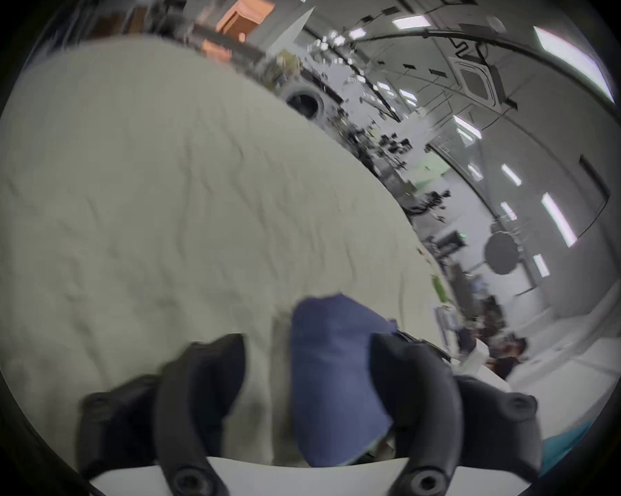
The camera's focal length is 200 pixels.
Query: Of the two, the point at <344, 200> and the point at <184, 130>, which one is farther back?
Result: point at <344, 200>
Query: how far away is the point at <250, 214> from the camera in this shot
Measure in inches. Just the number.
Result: 8.3
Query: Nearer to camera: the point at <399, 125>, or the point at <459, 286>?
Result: point at <459, 286>
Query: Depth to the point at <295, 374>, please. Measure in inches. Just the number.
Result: 5.8
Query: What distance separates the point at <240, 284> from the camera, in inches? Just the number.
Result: 6.3
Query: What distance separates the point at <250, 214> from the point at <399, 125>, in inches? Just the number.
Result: 313.7
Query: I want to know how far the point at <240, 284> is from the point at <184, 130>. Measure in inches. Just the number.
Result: 8.7
